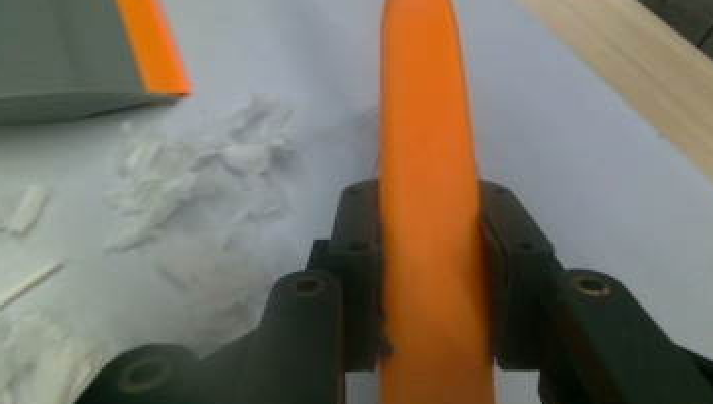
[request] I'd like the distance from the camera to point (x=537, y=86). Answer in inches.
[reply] about 7.9 in
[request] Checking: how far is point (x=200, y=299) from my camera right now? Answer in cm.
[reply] about 15.0 cm
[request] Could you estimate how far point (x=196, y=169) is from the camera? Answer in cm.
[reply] about 17.3 cm
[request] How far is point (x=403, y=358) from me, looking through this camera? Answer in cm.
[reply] about 7.9 cm
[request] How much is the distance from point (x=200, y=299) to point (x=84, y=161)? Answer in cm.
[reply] about 7.4 cm
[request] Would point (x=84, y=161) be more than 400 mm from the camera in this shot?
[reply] nope
